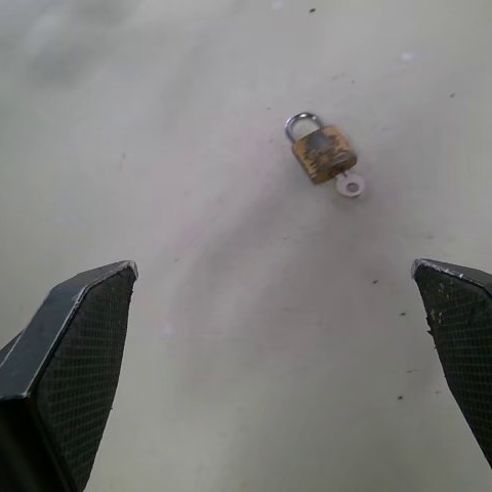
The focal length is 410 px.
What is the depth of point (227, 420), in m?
0.134
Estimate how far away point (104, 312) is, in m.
0.079
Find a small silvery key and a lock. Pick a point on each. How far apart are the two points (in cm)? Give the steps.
Small silvery key: pixel (349, 185), depth ≈ 17.5 cm
Lock: pixel (322, 152), depth ≈ 18.2 cm
Difference across the image ≈ 1.9 cm
Depth difference = 18.2 − 17.5 = 0.7 cm
Straight-line distance = √(difference across the image² + depth difference²) = √(1.9² + 0.7²) = 2.0 cm
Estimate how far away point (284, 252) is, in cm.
17.0
